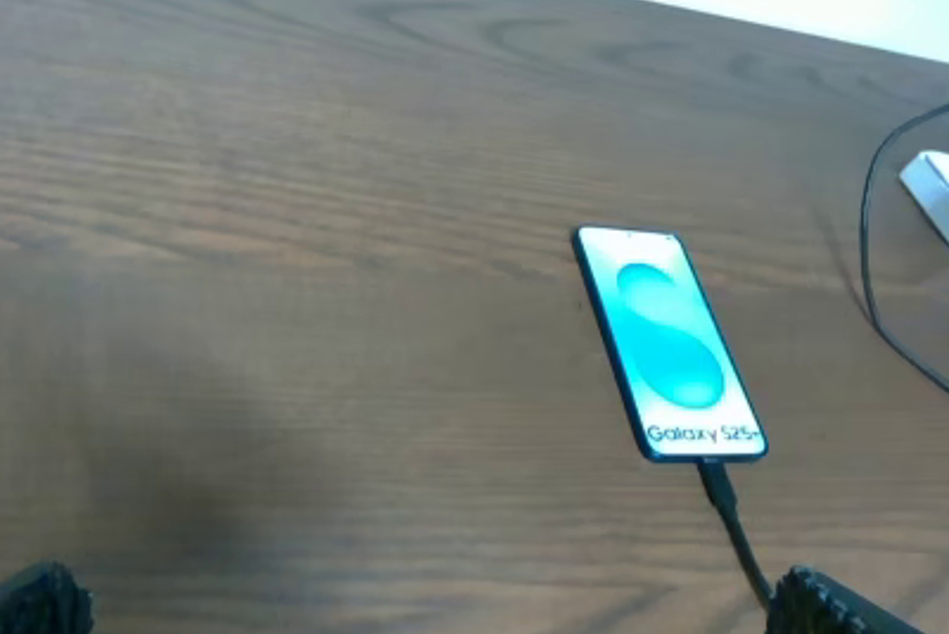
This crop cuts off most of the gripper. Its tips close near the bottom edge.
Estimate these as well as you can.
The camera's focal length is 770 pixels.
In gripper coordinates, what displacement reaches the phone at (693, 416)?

136 millimeters to the right, 141 millimeters down, 271 millimeters forward

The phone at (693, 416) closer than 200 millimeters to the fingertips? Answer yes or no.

No

